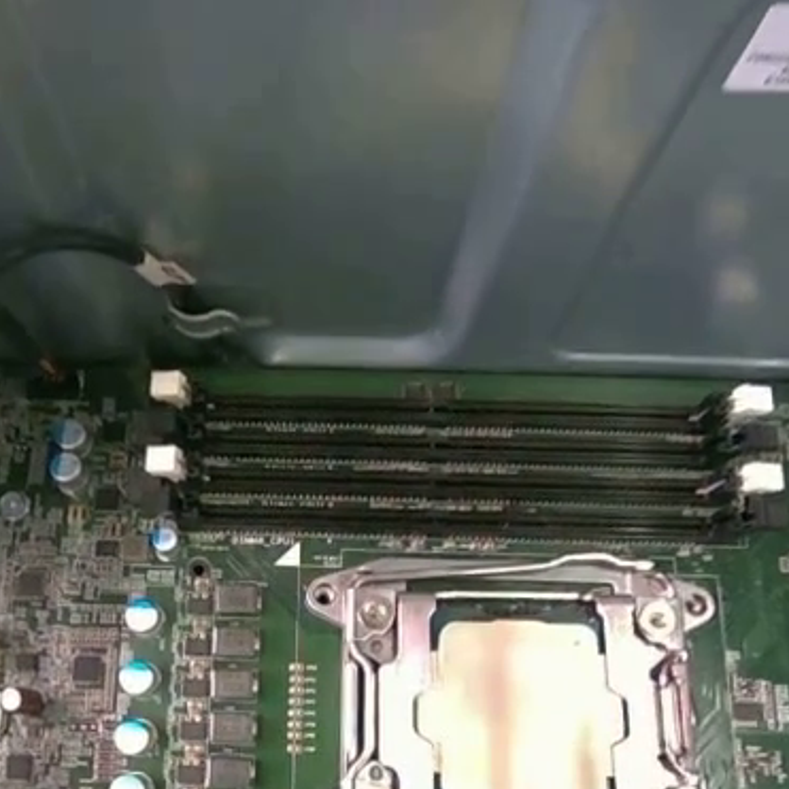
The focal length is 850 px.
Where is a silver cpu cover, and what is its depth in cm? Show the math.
Pixel: (515, 687)
Opposite edges: (343, 723), (691, 704)
Span in pixels = √((691 − 343)² + (723 − 704)²) = 349 px
Physical span ≈ 8.3 cm
Depth = focal length × physical span / span in pixels = 850 × 8.3 / 349 = 20.2 cm
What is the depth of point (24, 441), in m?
0.23
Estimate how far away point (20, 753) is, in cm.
20.4
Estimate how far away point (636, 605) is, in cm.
20.8
